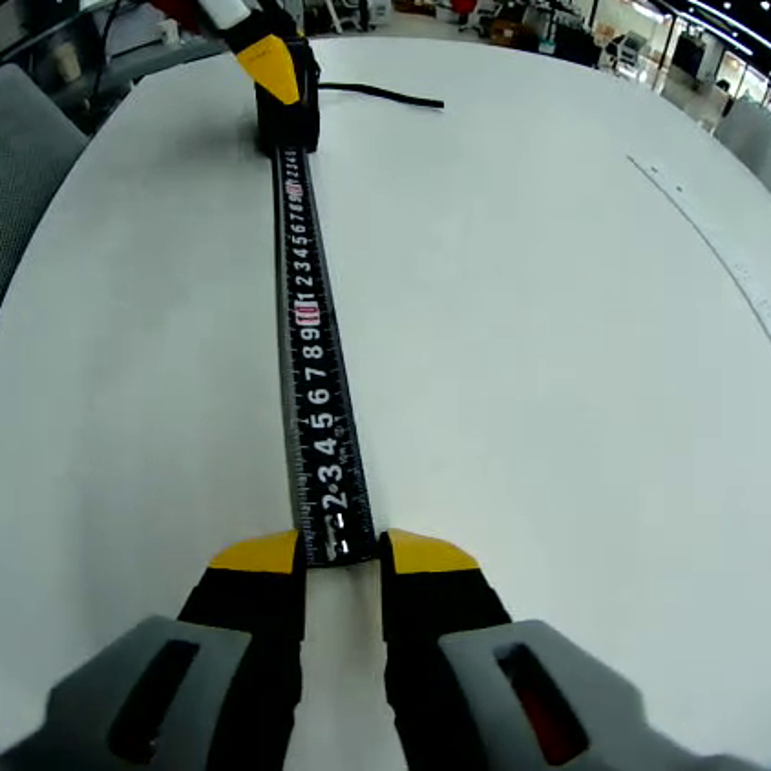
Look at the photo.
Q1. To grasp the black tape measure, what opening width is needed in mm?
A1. I'd say 24 millimeters.

